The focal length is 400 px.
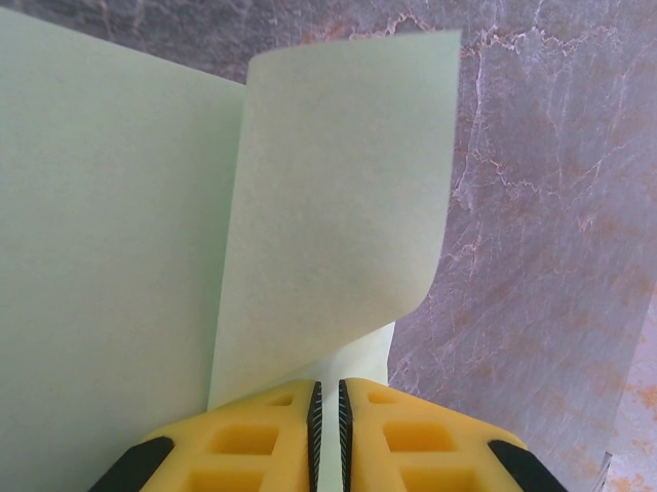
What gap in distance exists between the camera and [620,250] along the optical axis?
293 mm

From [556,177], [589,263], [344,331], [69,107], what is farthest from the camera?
[589,263]

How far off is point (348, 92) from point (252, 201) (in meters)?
0.030

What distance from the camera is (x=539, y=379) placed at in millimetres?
226

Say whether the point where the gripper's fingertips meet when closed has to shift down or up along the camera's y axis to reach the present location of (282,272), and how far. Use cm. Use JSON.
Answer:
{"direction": "up", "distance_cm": 3.0}

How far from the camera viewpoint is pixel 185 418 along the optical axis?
72mm

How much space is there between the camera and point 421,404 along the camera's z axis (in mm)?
75

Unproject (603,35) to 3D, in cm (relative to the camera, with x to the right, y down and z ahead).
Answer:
(11.8, -9.0, 16.9)

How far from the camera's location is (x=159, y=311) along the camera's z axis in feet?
0.212

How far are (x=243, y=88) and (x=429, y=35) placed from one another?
0.053m

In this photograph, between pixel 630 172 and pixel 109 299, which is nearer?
pixel 109 299

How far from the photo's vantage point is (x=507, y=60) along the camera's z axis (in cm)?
12.1

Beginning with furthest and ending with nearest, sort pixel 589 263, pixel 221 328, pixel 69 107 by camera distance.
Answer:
pixel 589 263 > pixel 221 328 > pixel 69 107

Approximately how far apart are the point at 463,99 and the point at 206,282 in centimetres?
8.5

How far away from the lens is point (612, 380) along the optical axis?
0.411 metres

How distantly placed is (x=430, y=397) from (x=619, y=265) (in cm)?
25.2

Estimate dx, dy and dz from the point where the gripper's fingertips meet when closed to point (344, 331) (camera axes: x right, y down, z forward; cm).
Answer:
(0.4, -1.5, 0.2)

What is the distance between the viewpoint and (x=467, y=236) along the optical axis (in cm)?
12.9

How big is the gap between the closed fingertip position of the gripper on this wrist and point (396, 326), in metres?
0.030

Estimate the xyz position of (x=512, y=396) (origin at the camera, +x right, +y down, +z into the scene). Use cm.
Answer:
(9.4, 7.4, 19.9)

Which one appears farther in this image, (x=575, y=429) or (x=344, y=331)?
(x=575, y=429)

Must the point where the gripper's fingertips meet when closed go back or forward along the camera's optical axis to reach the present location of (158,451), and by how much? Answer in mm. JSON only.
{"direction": "back", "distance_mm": 33}

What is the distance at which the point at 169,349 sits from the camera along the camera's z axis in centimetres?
6.7

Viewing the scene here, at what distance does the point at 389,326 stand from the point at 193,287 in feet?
0.193

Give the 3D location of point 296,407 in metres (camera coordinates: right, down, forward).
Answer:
(-0.005, 0.030, 0.074)

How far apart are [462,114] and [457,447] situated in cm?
8.5

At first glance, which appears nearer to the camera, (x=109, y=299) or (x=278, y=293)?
(x=109, y=299)
